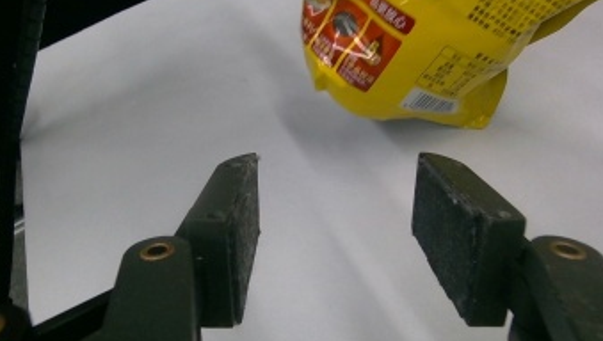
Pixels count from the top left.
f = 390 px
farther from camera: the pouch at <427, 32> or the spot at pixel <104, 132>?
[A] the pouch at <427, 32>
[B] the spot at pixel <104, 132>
B
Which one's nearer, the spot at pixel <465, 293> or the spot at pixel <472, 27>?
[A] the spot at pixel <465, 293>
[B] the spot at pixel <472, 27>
A
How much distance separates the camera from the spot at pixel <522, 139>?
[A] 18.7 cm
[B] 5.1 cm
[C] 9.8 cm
A
